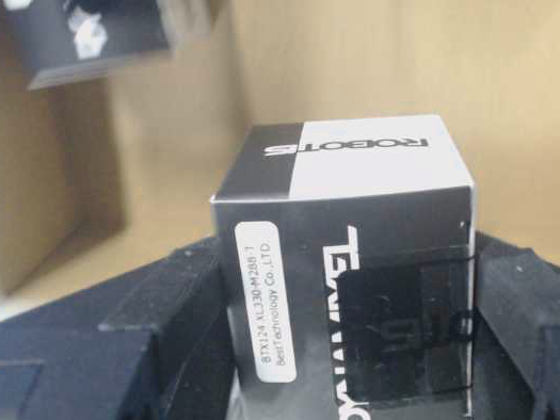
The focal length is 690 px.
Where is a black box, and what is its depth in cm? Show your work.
Pixel: (345, 217)
Edges: (225, 278), (472, 278)
Size in pixels = 472 - 225 = 247 px
True size ≈ 4.7 cm
Depth = focal length · true size / size in pixels = 690 · 4.7 / 247 = 13.1 cm
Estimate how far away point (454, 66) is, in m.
0.265
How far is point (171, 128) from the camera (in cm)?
28.0
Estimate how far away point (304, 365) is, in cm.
13.9
